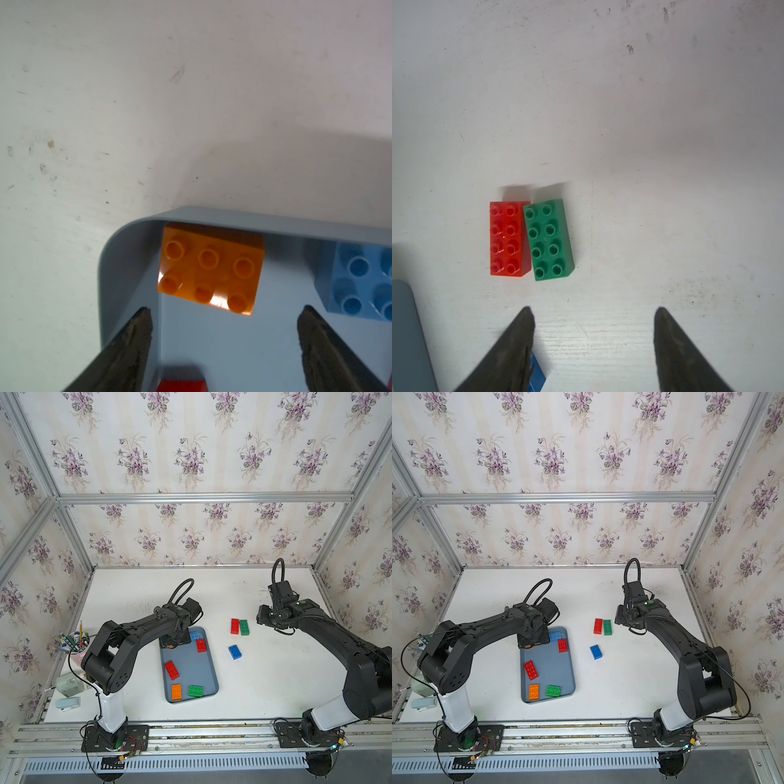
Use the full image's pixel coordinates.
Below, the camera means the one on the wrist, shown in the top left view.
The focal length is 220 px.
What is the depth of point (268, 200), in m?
0.113
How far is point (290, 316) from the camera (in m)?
0.124
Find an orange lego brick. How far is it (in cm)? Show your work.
Position in the image: (211, 271)
Edges: (161, 256), (259, 276)
Size in pixels = √((259 - 161)² + (276 - 256)²) = 100 px
Actual size ≈ 4.6 cm
Distance from the camera = focal length × actual size / size in pixels = 220 × 4.6 / 100 = 10.1 cm
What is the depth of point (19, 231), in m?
0.137
